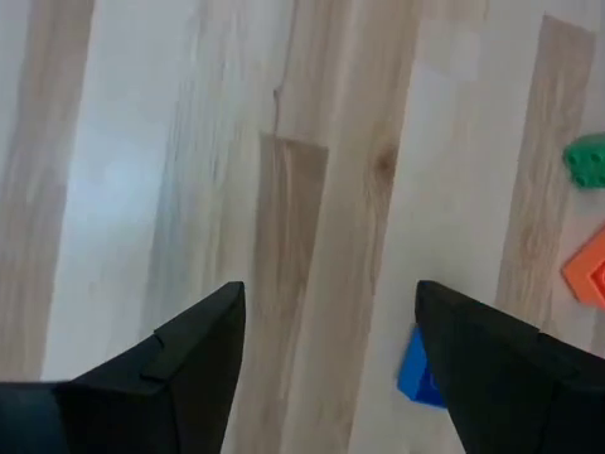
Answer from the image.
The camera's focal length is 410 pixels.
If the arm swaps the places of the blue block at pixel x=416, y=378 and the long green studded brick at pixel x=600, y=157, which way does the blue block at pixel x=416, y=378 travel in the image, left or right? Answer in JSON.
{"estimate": "right"}
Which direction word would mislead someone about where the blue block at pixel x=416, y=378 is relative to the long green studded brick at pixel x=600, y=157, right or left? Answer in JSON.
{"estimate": "right"}
